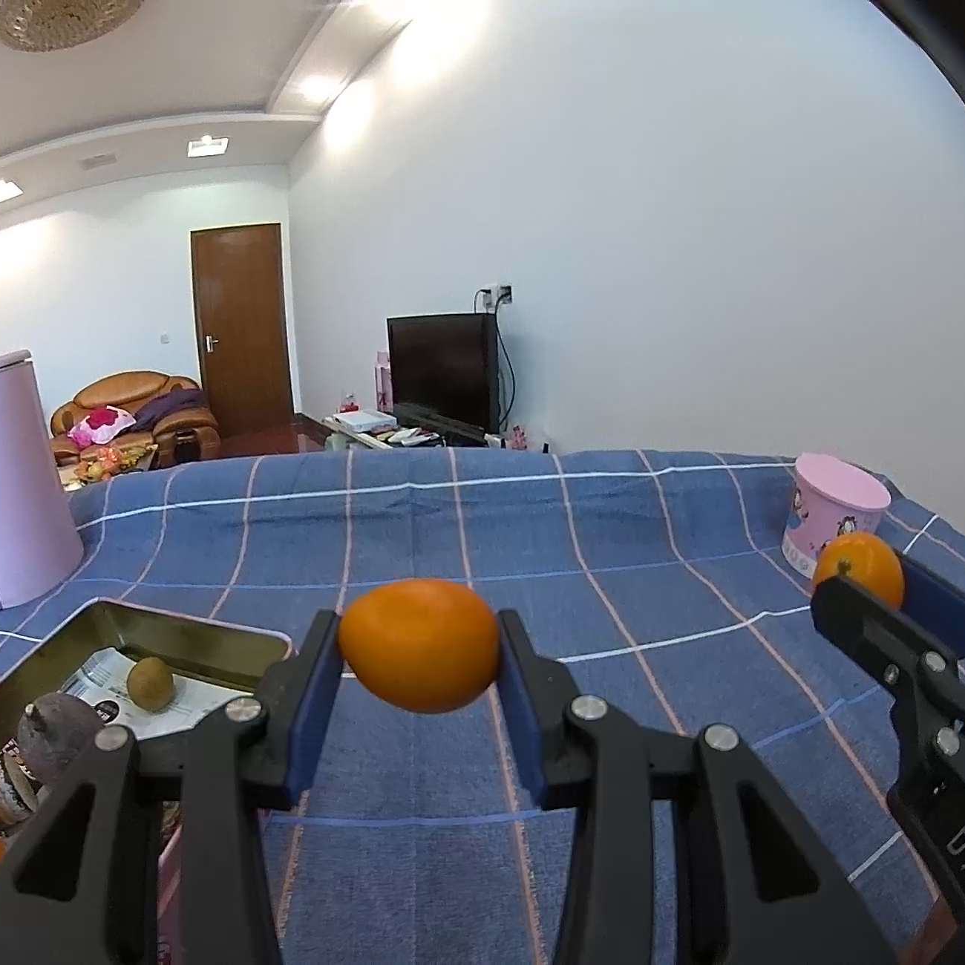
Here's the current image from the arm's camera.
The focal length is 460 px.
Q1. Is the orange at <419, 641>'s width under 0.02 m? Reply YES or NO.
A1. NO.

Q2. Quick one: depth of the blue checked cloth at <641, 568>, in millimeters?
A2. 316 mm.

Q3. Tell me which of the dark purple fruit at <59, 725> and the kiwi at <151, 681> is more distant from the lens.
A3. The kiwi.

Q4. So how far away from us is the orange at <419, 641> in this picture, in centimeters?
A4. 9.6 cm.

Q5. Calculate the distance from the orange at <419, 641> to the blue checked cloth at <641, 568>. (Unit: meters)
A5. 0.280 m.

